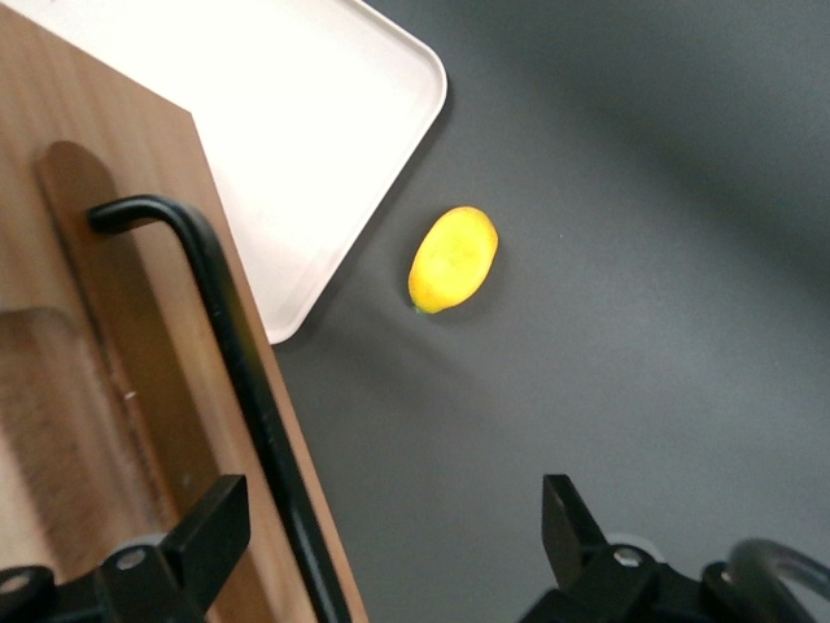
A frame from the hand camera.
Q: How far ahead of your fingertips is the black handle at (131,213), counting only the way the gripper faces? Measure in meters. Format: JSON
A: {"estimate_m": 0.006}
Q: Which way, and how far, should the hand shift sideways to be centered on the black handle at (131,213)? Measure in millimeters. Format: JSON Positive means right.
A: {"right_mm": -78}
